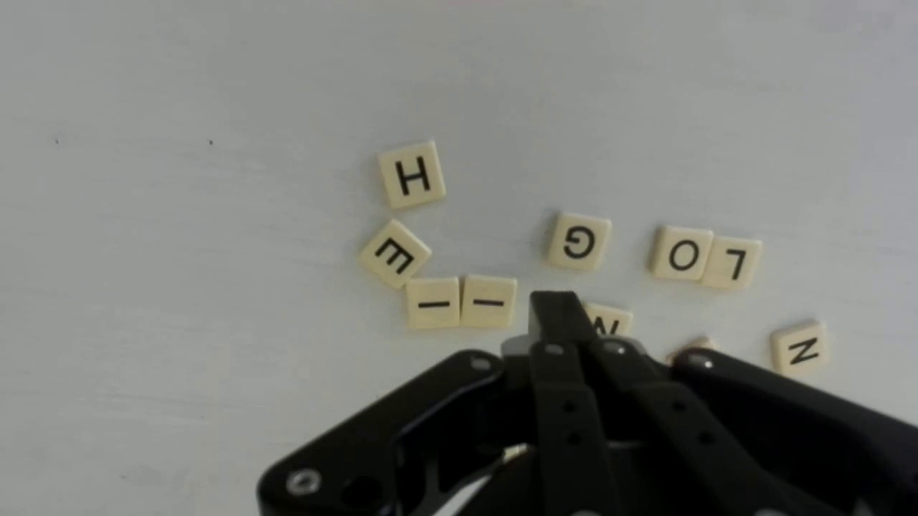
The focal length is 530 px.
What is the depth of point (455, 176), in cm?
17.6
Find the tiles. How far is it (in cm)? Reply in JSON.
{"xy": [579, 241], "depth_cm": 18.5}
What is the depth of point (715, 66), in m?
0.17
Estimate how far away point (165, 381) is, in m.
0.20
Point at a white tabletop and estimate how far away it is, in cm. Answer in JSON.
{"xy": [179, 373], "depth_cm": 19.4}
